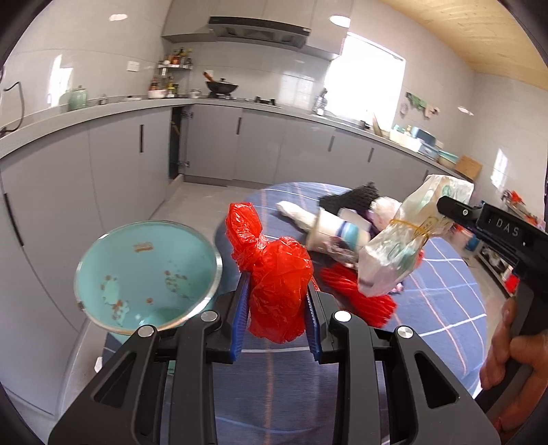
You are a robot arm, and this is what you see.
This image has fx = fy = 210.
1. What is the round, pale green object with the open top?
A tub or bin
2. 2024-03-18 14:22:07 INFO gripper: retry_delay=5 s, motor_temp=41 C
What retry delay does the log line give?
5 s
3. I'd like to know the distance between point [213, 219] and the wok at [222, 86].
47.7 inches
4. What's the distance to the teal bin at [147, 274] from the camera position?
14.3 inches
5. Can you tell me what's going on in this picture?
Black gripper fingers hold a crumpled red plastic bag in a kitchen with grey cabinets, beside a round pale green tub and a blue-striped surface piled with litter.
6. Say how far the crumpled red plastic bag at [274, 274] is from the point at [328, 229].
8.5 inches
7. ok so point [277, 220] and the wok at [222, 86], which one is further away from the camera in this shot
the wok at [222, 86]
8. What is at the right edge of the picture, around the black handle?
It's a person's hand gripping a black tool.
